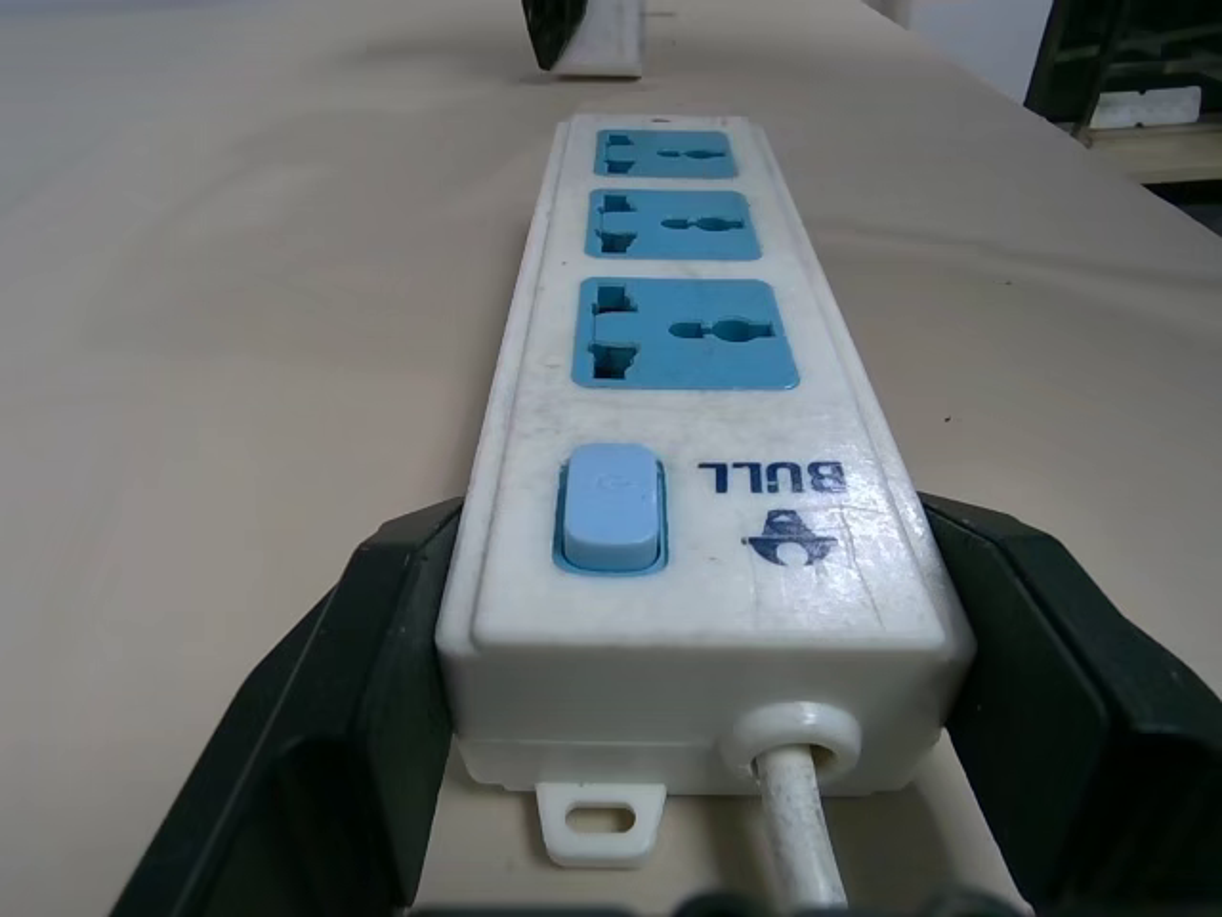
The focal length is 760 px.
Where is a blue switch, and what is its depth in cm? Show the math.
Pixel: (611, 509)
Endpoints: (558, 510), (665, 510)
Size in the image = 665 - 558 = 107 px
Real size ≈ 1.2 cm
Depth = focal length × real size / size in the image = 760 × 1.2 / 107 = 8.5 cm
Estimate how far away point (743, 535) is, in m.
0.085
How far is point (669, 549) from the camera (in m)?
0.083
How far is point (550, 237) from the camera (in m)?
0.148
